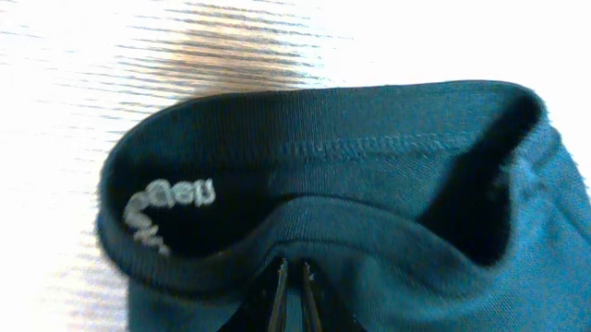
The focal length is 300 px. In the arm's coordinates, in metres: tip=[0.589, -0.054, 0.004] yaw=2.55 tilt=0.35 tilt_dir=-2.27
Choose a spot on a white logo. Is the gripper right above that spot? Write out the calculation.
White logo: at (187, 193)
Where the gripper would land: (293, 268)
Error right in the picture ≈ -0.033 m
Error up in the picture ≈ 0.025 m
Picture right, in the arm's axes = (cos(yaw), sin(yaw)) = (cos(2.55), sin(2.55)) = (-0.830, 0.558)
Picture up, in the arm's axes = (-sin(yaw), cos(yaw)) = (-0.558, -0.830)
Move = error right × picture right + error up × picture up = -0.033 × (-0.830, 0.558) + 0.025 × (-0.558, -0.830) = (0.013, -0.039) m
Goal = tip + move = (0.589, -0.054) + (0.013, -0.039) = (0.602, -0.093) m
Distance to move = √(0.013² + (-0.039)²) = 0.041 m
Lined up (within 0.02 m)? 0.041 ≥ 0.02, so no
